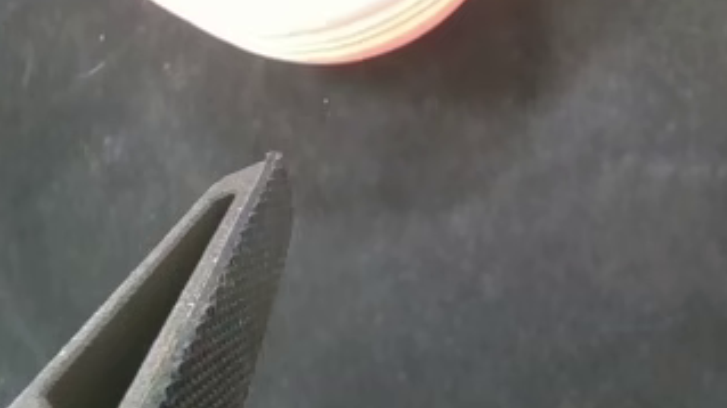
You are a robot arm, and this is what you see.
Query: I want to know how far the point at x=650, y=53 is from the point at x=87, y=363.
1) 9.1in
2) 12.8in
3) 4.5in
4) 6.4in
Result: 1
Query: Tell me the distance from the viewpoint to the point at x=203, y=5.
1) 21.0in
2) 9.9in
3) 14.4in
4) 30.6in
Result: 2
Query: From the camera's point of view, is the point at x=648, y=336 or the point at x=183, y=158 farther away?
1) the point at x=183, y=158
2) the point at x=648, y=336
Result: 1
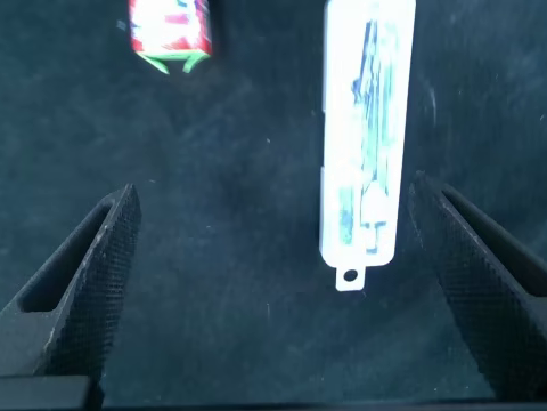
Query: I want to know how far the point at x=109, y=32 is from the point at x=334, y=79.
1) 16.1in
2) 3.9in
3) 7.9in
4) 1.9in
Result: 2
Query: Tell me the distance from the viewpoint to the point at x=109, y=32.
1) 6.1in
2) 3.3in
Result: 1
